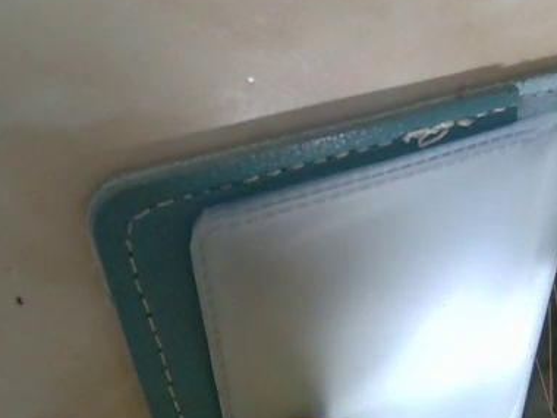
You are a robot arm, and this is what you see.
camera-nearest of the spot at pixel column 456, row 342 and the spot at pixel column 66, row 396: spot at pixel column 66, row 396
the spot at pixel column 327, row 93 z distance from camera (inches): 2.7
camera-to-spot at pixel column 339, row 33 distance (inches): 2.6
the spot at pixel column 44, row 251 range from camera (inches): 2.6
